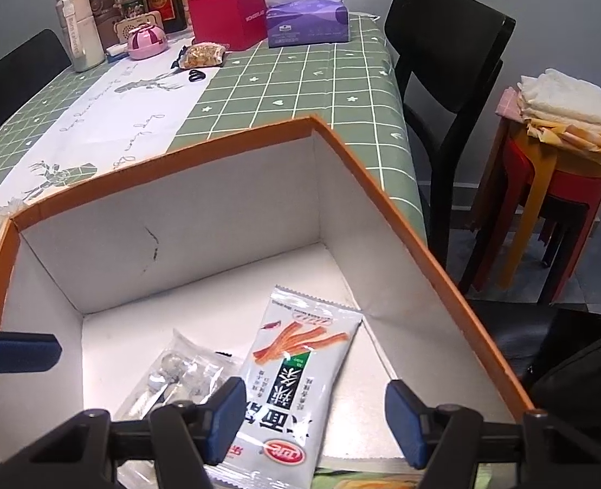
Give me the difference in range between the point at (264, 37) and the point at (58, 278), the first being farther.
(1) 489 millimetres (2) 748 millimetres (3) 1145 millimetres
1
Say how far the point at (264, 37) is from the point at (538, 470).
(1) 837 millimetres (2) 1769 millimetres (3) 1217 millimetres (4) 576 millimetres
1
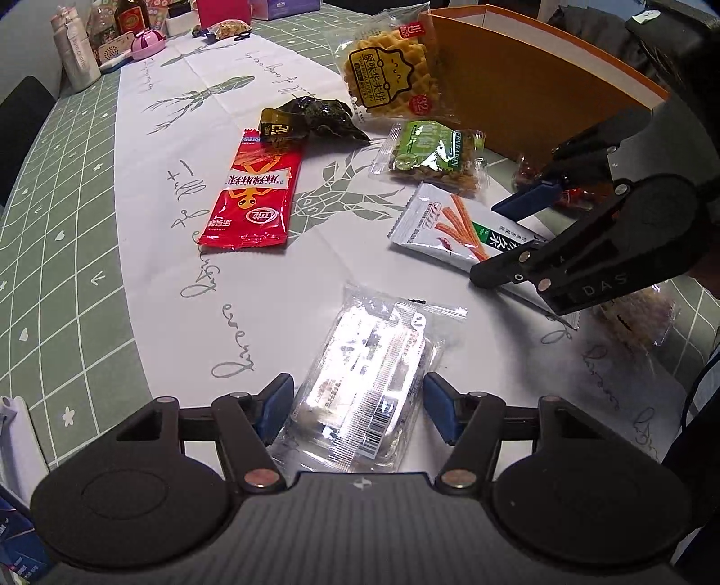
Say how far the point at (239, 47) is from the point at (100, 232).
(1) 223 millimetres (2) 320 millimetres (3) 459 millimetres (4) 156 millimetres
3
